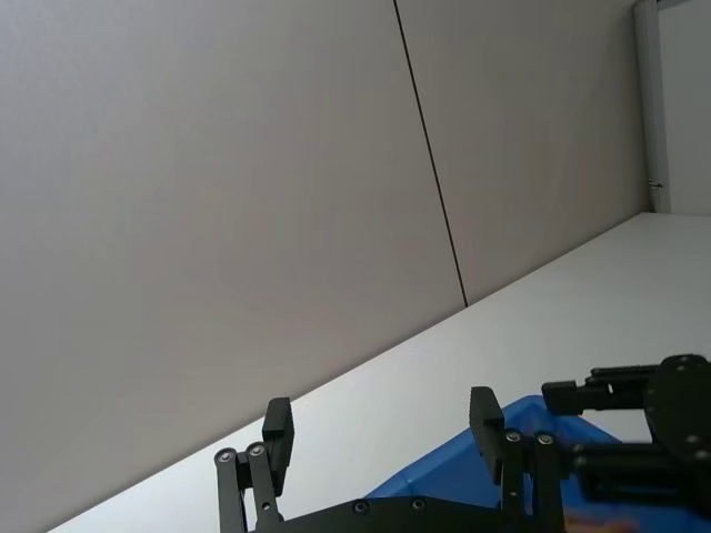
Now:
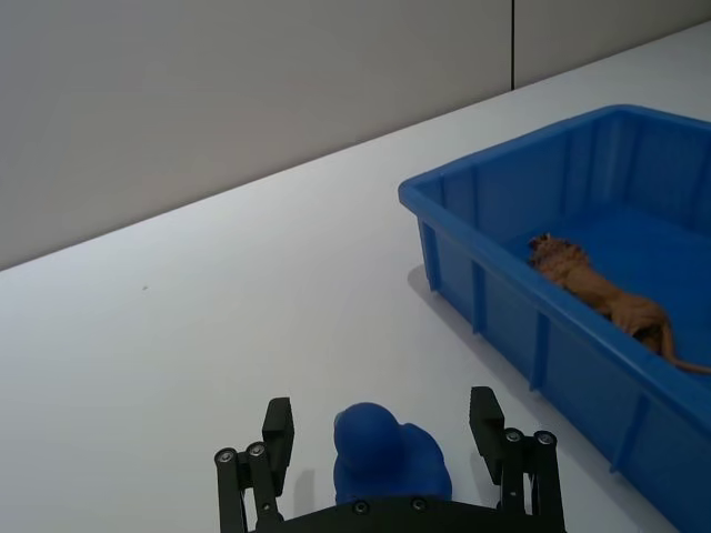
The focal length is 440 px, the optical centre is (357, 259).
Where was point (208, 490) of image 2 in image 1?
out of view
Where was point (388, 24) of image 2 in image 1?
[344, 281]
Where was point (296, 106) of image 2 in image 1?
[268, 362]
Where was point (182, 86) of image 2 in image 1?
[164, 368]
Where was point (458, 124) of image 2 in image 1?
[418, 357]
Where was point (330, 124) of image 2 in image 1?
[301, 370]
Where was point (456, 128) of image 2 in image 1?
[416, 362]
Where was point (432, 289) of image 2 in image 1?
out of view
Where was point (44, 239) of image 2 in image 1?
out of view
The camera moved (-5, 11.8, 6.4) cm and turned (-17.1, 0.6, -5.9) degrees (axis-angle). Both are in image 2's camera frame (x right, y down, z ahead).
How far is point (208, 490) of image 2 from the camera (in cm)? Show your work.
In image 1: out of view, so can't triangulate
Depth ≈ 19.2 cm
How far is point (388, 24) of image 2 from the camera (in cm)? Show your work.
In image 1: (344, 281)
Lens distortion: small
Without the rotation = (344, 281) rotated by (17.1, -0.6, 5.9) degrees = (344, 146)
Shift in y = 146 - 24 = 122 px
Pixels from centre = 146 - 259 = -113 px
Depth = (focal length * move down - pixels from centre * move ahead) / shift = (440 * 11.8 - (-113) * 6.4) / 122 = (5192 - (-723.2)) / 122 = 5915.2 / 122 = 48.5 cm
